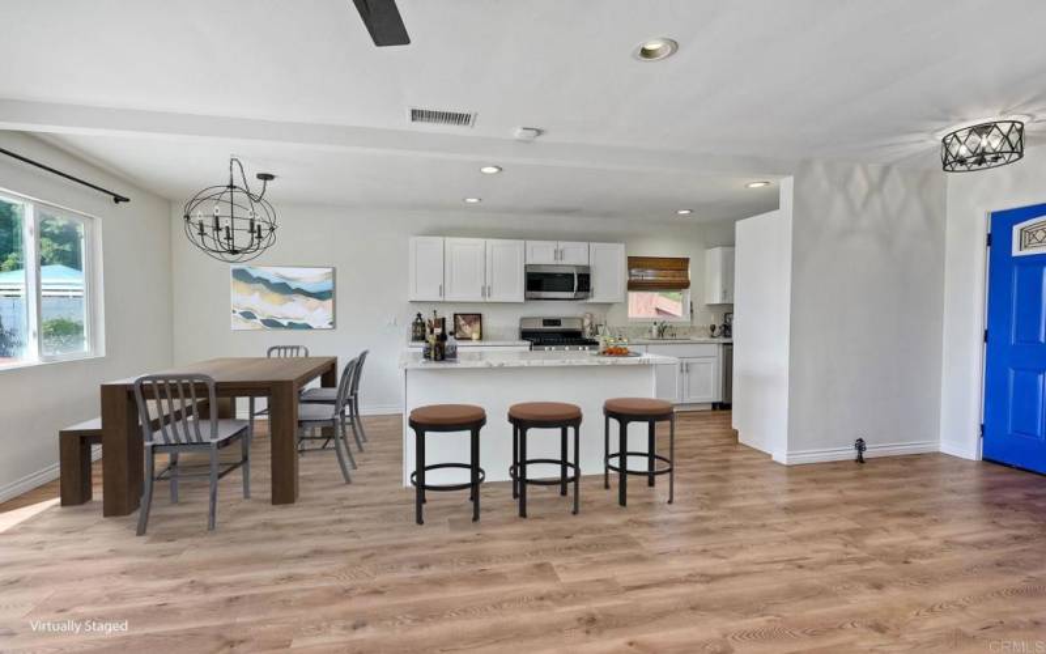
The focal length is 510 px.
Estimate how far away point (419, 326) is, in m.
5.75
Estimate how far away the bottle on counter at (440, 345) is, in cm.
343.4
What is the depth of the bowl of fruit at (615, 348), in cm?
369.4
